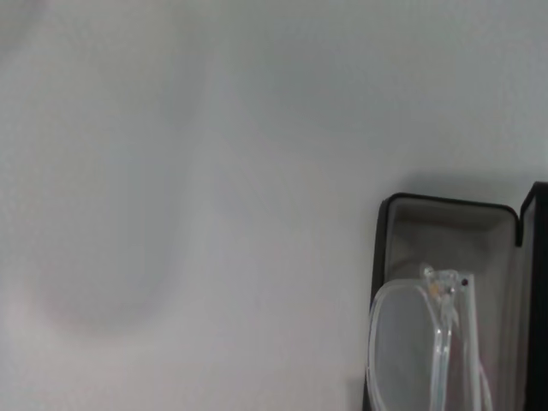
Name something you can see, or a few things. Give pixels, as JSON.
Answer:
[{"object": "clear lens", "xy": [410, 342]}]

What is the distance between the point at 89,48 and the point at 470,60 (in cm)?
20.6

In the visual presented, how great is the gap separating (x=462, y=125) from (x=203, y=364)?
0.616 feet

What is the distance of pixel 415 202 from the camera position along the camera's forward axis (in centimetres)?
26.0

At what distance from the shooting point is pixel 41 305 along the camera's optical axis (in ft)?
0.829

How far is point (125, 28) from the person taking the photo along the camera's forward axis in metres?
0.274

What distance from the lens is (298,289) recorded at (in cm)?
26.7

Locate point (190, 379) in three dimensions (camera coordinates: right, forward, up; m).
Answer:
(-0.044, 0.256, -0.085)

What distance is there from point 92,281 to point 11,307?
0.039 metres

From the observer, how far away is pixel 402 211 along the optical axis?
10.29 inches

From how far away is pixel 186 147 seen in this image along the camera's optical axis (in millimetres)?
270

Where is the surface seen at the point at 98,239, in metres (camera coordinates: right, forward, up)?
(-0.090, 0.259, -0.016)

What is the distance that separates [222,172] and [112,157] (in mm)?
56

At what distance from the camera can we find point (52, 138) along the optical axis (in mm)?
263

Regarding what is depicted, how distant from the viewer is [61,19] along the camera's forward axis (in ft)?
0.886
